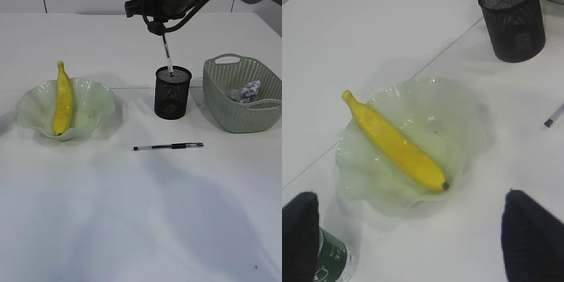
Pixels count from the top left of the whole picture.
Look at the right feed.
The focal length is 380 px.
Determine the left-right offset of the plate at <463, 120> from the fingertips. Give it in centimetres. right by 8.1
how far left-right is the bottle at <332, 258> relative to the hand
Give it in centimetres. left by 8.6
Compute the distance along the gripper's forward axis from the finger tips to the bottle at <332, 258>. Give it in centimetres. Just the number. 25.1
